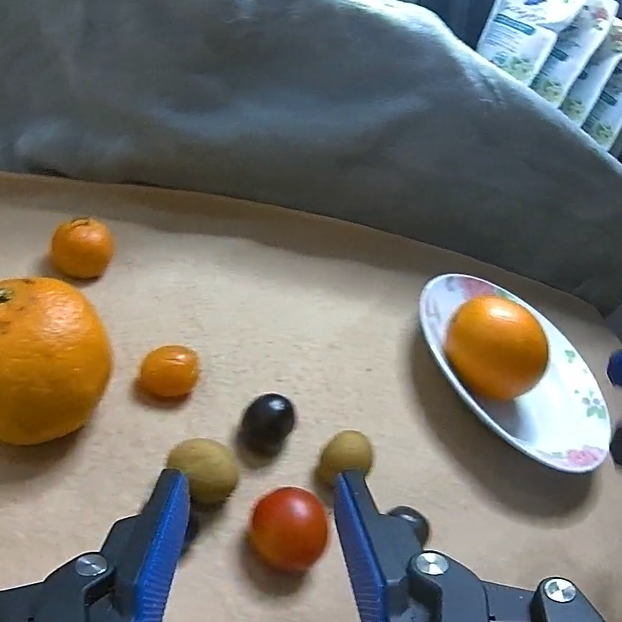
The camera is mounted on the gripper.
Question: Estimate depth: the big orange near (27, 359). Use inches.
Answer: 5.4 inches

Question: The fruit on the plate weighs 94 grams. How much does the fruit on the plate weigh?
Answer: The fruit on the plate weighs 94 grams.

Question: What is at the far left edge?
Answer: A large orange citrus fruit

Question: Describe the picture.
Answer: A two-fingered gripper reaches over a tan surface scattered with orange, red, green and dark round fruits, with a flowered plate on the right and grey fabric behind.

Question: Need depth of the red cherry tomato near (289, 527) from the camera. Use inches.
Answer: 6.0 inches

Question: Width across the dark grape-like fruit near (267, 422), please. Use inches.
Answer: 0.9 inches

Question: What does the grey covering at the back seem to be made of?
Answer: Fabric

